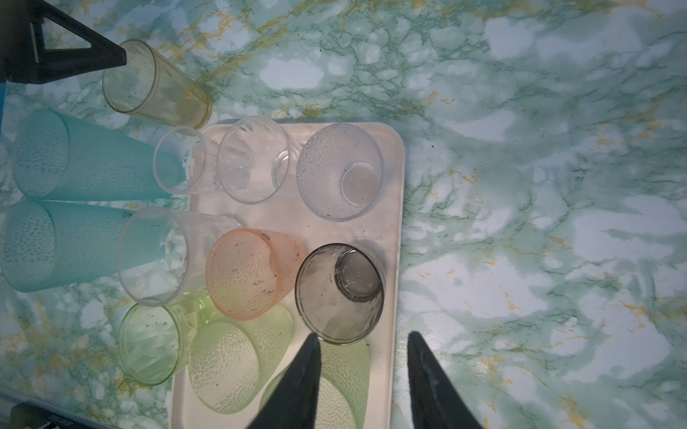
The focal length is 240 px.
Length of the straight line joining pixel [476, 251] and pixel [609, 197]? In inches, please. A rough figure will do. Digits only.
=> 5
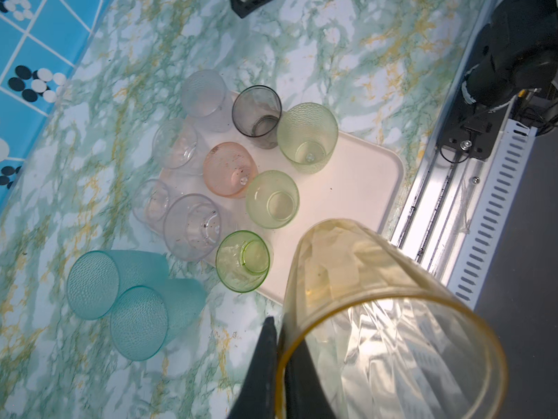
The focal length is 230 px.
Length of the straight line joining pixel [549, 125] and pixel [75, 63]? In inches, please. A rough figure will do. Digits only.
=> 35
